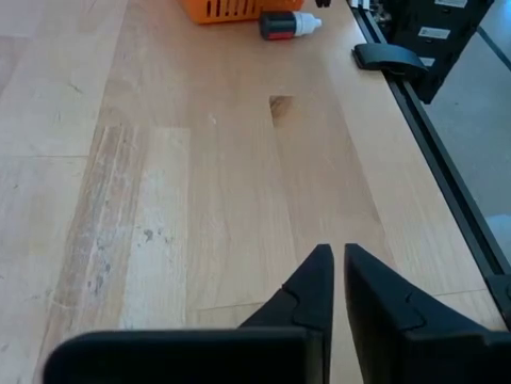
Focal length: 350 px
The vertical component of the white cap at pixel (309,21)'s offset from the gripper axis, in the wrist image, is 3.6 inches up.
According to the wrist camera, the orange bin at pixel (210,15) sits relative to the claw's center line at 3.7 inches up.
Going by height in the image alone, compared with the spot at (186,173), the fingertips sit lower.
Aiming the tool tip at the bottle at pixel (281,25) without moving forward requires 1.1 inches to the left and 3.4 inches up.
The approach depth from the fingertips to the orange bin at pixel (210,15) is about 7.2 inches.
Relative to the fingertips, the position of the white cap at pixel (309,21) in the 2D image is higher.
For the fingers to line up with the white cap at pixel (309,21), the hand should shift 0.3 inches to the left.
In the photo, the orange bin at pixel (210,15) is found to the left of the gripper.
